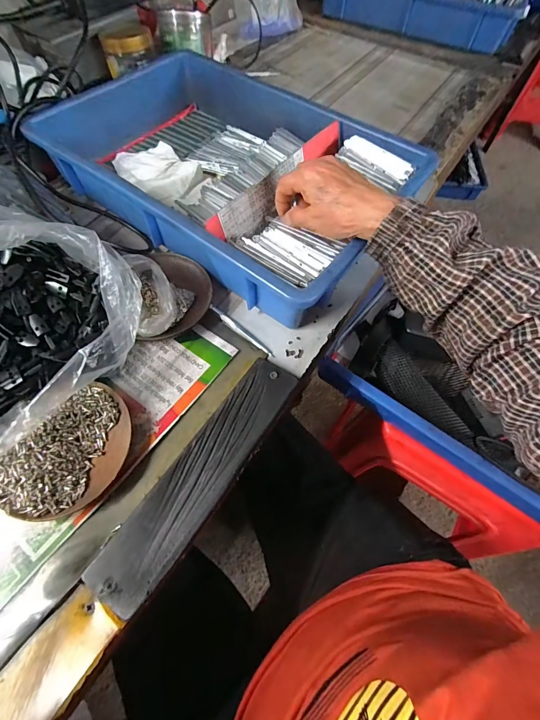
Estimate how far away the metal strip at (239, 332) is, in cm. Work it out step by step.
Edge pixels: (210, 307), (272, 356)
Real size ≈ 8.5 cm
Size in pixels = √((272 − 210)² + (356 − 307)²) = 79 px
Focal length ≈ 330 px
Distance from the camera = focal length × real size / size in pixels = 330 × 8.5 / 79 = 35.5 cm
